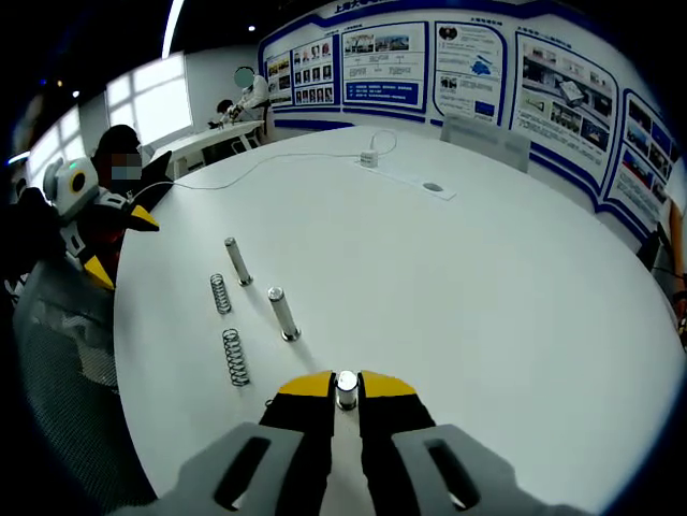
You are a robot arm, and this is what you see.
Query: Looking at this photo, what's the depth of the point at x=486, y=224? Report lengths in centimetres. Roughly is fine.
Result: About 33 centimetres.
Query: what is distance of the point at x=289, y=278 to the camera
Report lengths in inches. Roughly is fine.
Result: About 9 inches.
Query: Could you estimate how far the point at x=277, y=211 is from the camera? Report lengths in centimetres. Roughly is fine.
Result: About 35 centimetres.
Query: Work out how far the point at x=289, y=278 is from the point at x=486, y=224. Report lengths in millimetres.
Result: About 321 millimetres.
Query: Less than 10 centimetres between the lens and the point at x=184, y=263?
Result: No.
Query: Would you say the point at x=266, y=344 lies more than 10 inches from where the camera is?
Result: No.
